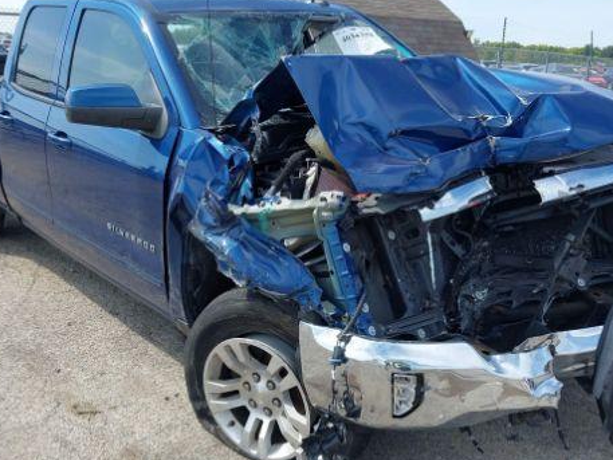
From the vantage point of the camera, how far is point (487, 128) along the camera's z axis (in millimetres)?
3010

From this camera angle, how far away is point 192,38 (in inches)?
147

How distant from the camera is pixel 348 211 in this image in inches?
108

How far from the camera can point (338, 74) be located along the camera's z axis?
2.94 meters

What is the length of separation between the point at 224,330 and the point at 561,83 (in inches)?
78.5

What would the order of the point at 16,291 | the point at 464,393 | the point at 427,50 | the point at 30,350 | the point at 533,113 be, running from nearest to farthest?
the point at 464,393 < the point at 533,113 < the point at 30,350 < the point at 16,291 < the point at 427,50

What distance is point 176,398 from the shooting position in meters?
3.72

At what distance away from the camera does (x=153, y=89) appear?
11.6 feet

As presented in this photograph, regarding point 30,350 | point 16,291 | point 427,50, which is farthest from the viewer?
point 427,50

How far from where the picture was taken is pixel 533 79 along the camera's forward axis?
364cm

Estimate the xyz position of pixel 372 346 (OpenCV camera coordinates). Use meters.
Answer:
(0.23, 0.40, 2.59)

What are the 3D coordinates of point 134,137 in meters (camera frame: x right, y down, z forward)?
(-0.81, -0.44, 3.52)

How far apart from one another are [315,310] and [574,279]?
1277mm

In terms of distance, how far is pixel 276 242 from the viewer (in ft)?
9.27

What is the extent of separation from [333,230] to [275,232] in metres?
0.25

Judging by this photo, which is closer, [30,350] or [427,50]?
[30,350]

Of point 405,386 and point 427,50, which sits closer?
point 405,386

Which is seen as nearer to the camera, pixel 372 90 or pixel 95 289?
pixel 372 90

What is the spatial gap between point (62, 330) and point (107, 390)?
850 millimetres

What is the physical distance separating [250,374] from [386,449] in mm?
730

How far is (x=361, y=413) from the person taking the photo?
265 centimetres

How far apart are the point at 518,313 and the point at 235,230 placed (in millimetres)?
1325

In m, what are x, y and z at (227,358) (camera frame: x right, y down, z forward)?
(-0.33, 0.54, 3.13)
